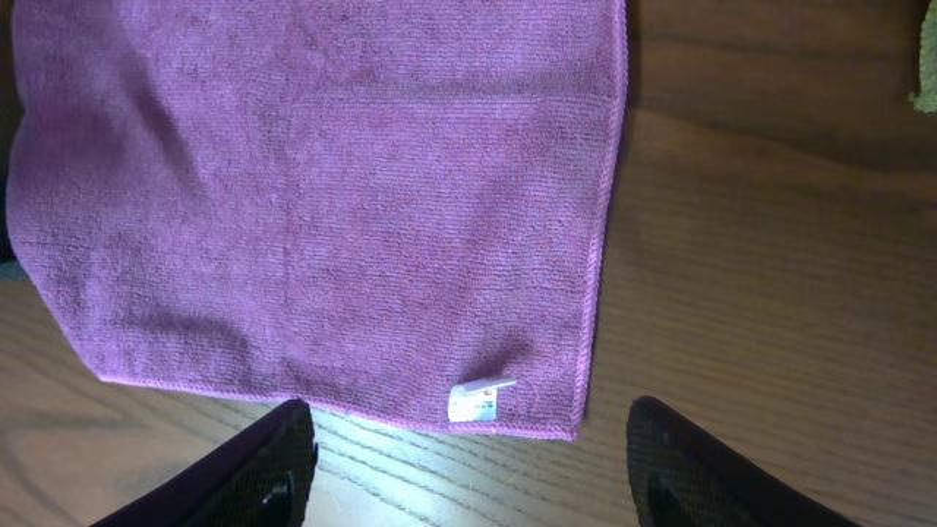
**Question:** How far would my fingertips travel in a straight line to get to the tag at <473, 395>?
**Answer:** approx. 10.6 cm

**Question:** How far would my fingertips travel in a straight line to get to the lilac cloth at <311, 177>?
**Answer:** approx. 15.4 cm

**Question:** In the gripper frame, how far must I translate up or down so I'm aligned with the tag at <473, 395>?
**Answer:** 6.2 cm down

